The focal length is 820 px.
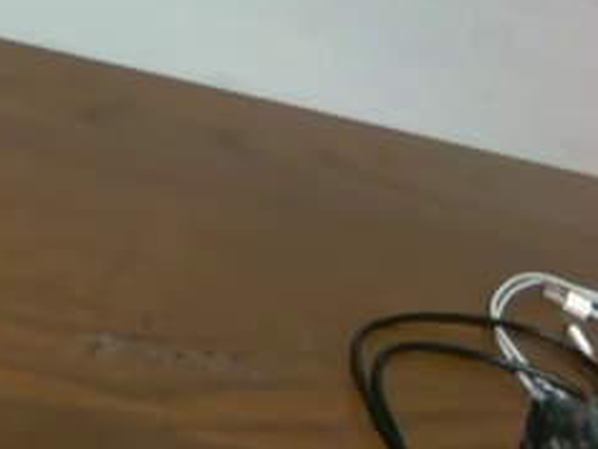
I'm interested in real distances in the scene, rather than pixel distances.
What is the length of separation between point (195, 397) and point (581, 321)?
0.856 feet

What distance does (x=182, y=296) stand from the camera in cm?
40.4

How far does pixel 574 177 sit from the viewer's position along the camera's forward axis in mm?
711

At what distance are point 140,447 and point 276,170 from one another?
10.51 inches

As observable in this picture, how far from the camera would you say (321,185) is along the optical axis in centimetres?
55.3

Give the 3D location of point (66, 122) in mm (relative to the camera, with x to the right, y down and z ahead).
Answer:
(-146, -65, 505)

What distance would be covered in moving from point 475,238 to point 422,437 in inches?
8.15

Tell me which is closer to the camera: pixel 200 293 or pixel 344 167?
pixel 200 293

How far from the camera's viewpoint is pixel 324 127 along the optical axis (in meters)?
0.635

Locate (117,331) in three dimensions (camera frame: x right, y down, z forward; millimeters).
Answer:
(-81, 49, 365)

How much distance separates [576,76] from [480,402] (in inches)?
13.49

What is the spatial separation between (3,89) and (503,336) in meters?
0.334

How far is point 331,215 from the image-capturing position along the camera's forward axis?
526 millimetres

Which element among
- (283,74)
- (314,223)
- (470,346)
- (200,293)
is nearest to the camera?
(200,293)

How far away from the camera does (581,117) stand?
2.294ft

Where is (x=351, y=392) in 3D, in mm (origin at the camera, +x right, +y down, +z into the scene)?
(22, 76, 392)

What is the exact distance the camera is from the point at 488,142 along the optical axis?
698 mm

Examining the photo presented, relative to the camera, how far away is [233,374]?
0.371 metres

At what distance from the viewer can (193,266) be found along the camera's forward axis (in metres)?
0.427

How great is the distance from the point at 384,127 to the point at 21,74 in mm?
287

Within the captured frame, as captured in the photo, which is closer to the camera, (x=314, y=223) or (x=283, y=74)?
(x=314, y=223)

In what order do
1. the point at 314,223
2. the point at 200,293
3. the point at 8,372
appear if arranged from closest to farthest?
1. the point at 8,372
2. the point at 200,293
3. the point at 314,223
